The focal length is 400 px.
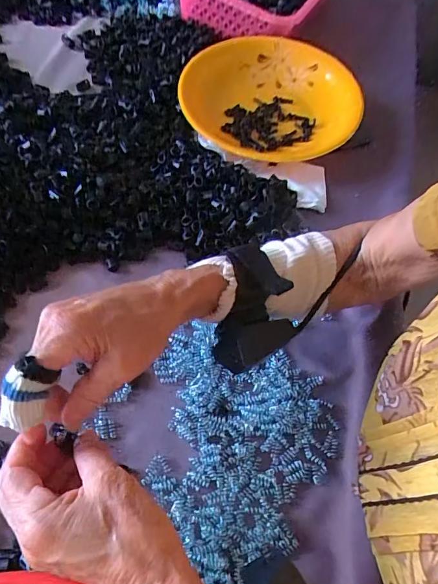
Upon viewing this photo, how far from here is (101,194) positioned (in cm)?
46.4

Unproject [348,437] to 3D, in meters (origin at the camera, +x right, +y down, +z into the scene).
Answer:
(0.122, 0.141, 0.364)

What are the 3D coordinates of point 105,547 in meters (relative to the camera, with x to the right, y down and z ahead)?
(-0.058, 0.130, 0.178)

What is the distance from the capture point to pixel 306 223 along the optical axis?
0.52 metres

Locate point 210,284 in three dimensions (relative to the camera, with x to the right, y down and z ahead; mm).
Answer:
(-7, -2, 281)

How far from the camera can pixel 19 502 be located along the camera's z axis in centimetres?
18.8

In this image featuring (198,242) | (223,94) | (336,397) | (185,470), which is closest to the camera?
(185,470)

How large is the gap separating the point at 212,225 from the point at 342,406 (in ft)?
0.80

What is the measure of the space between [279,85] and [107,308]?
0.56 metres

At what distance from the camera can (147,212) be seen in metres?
0.47

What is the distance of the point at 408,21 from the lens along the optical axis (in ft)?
2.94

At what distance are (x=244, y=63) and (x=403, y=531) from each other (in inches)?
25.73

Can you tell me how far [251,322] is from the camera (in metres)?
0.31

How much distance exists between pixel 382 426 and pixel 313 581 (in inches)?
5.38

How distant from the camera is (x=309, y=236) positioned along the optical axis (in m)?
0.35

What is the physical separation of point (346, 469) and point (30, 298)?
36.1 centimetres

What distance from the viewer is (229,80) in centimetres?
65.4

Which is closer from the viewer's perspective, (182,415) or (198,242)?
(182,415)

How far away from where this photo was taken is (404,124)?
0.96 meters

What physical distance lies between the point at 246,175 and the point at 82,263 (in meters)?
0.23

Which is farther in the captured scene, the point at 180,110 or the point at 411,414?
the point at 180,110

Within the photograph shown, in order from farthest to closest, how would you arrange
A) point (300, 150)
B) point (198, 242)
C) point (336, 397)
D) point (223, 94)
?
point (223, 94) → point (300, 150) → point (198, 242) → point (336, 397)

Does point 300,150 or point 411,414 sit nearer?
point 411,414
